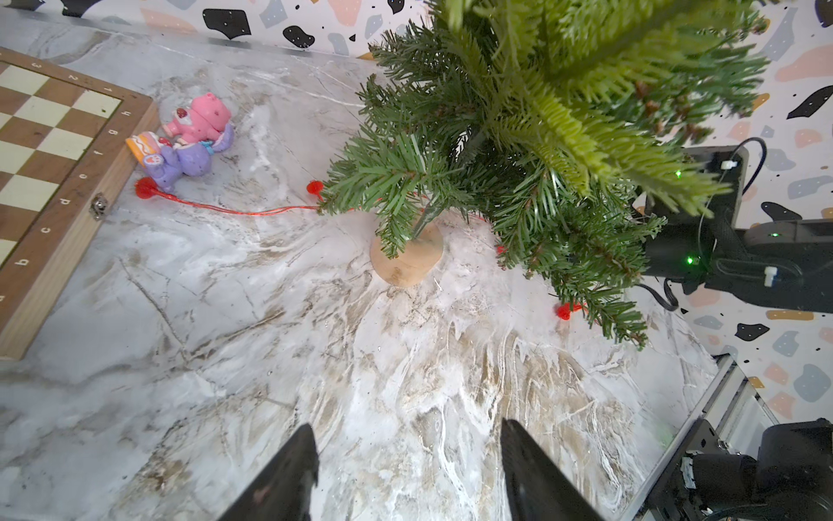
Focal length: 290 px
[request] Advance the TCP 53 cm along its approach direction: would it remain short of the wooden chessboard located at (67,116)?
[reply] no
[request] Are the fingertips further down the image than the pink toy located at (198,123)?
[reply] Yes.
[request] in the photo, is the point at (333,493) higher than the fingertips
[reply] No.
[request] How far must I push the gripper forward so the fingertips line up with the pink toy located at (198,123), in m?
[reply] Still 0.276 m.
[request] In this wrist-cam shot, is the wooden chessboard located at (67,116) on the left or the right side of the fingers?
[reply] Pretty sure it's left.
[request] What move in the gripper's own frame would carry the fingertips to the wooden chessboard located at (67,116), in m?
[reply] The gripper should go 0.296 m to the left, 0.086 m up and 0.219 m forward.
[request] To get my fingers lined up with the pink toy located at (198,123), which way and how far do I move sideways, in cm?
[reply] 22.3 cm to the left.
